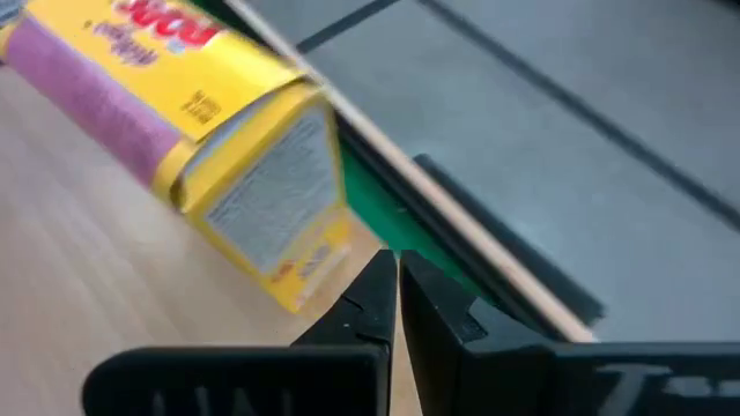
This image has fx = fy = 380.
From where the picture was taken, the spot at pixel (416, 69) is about 61.0 inches away.
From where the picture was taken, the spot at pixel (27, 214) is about 8.2 inches away.
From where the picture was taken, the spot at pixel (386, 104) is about 57.8 inches away.
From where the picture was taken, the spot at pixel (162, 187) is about 3.4 inches away.
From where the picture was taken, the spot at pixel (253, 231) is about 4.6 inches away.
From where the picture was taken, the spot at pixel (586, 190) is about 52.1 inches away.
